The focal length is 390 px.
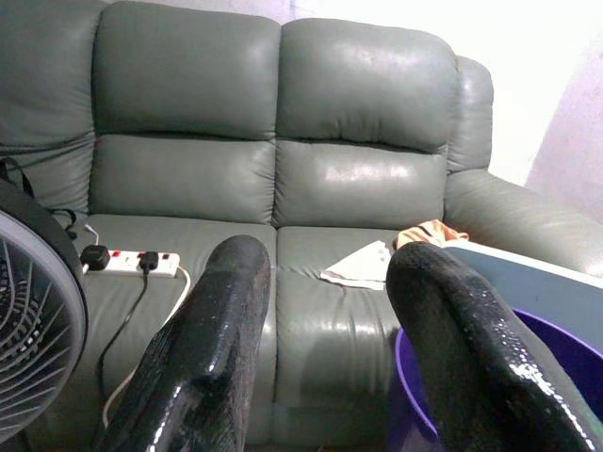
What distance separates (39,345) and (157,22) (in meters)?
0.971

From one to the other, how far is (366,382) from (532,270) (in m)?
0.336

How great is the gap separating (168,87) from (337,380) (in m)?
0.842

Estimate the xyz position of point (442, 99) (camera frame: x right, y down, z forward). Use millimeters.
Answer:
(400, -367, 1124)

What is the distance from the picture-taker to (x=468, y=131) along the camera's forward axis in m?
1.193

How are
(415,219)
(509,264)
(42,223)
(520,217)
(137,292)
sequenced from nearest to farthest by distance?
(42,223), (509,264), (137,292), (520,217), (415,219)

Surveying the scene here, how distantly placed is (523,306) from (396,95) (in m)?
0.700

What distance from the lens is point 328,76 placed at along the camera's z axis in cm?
105.1

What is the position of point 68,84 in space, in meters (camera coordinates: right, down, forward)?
(-0.622, -0.364, 0.989)

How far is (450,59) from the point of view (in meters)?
1.156

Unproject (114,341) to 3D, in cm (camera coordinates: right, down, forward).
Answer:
(-32.6, 19.9, 64.3)

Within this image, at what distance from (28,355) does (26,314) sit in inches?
1.68

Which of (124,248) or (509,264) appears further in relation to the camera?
(124,248)

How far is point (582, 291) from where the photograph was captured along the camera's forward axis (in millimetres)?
538

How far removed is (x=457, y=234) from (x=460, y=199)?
158 millimetres

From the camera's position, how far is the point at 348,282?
853 millimetres

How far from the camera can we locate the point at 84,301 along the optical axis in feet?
1.086

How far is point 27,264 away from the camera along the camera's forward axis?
282mm

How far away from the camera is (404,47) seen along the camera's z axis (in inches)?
43.43

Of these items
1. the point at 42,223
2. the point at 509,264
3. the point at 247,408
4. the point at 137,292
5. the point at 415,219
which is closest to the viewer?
the point at 247,408

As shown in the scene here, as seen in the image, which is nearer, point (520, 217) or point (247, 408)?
point (247, 408)

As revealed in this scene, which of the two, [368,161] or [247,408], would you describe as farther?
[368,161]

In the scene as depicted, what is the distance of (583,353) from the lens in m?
0.489
